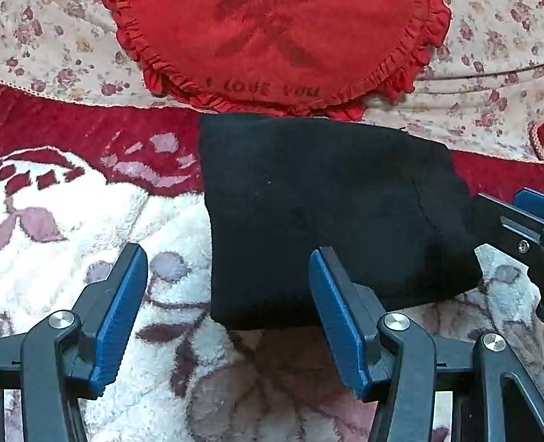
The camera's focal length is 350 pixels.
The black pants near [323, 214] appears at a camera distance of 21 centimetres.
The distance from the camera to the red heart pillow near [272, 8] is 32 centimetres.
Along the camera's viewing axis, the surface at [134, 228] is 26 centimetres out.
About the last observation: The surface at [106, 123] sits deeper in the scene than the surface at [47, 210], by 8 centimetres.
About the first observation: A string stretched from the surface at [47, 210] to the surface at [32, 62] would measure 33 centimetres.
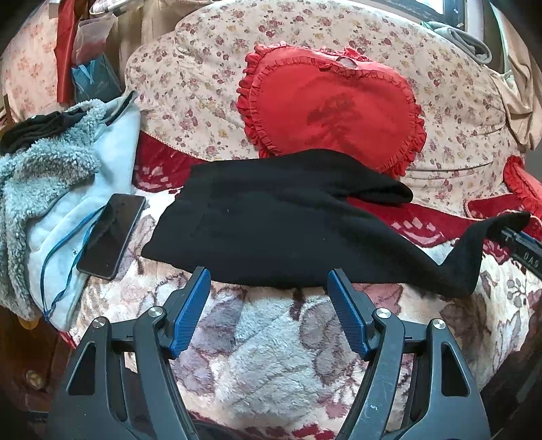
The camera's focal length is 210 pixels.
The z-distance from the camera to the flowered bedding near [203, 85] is 49 centimetres.
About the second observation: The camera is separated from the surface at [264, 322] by 20 centimetres.
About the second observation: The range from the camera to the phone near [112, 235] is 26 centimetres.
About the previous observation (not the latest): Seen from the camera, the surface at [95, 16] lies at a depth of 40 centimetres.
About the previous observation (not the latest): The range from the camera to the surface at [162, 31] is 34 centimetres.
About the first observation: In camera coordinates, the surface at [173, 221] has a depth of 27 centimetres.
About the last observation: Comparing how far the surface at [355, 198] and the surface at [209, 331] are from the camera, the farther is the surface at [355, 198].
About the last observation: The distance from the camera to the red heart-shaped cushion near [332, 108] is 35 centimetres.
